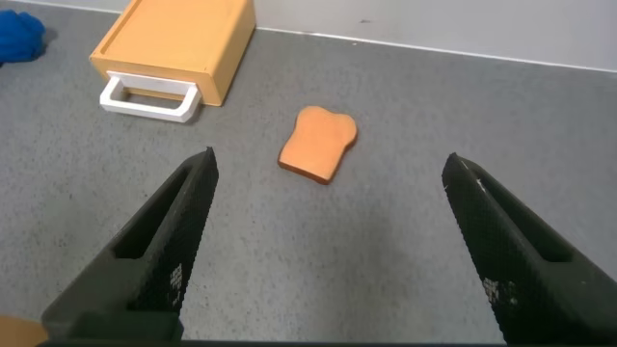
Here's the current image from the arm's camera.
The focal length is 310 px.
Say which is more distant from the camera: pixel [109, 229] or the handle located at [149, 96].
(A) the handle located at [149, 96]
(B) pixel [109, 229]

(A)

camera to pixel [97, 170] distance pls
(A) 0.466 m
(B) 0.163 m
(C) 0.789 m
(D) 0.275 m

(A)

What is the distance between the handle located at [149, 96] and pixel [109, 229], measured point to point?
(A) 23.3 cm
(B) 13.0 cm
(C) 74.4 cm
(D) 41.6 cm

(A)

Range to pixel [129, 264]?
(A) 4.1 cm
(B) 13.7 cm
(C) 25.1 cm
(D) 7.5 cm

(D)

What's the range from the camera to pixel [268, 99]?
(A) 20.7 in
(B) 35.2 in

(A)

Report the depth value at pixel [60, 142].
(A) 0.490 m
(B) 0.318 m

(A)

